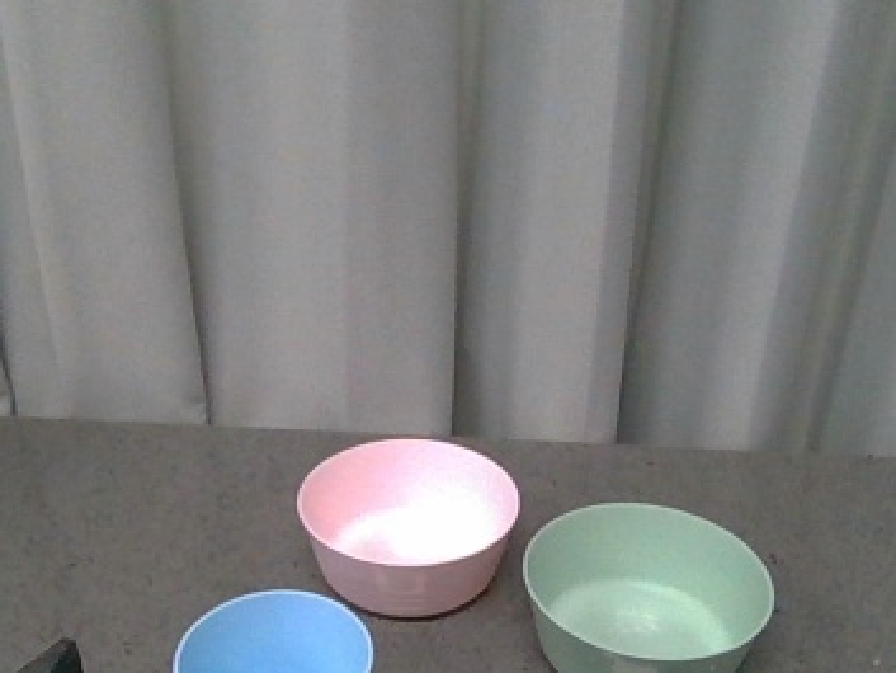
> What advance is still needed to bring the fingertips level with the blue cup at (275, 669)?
I'd say 25.6 centimeters.
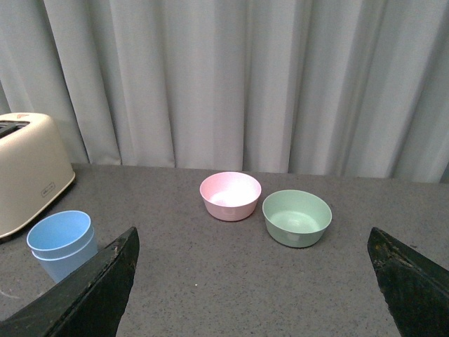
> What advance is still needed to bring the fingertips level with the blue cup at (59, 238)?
I'd say 22.3 centimeters.
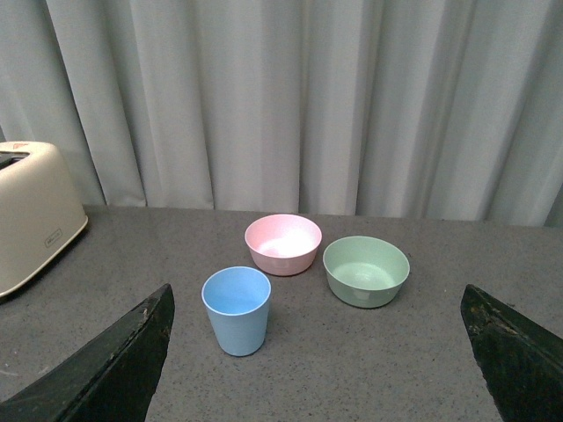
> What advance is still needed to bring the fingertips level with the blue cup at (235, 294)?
I'd say 25.7 centimeters.
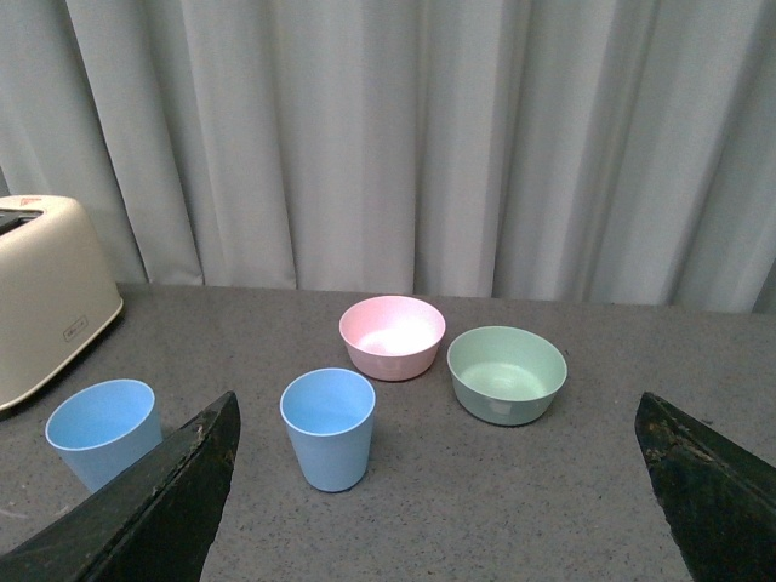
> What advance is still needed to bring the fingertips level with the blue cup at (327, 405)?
I'd say 25.5 centimeters.
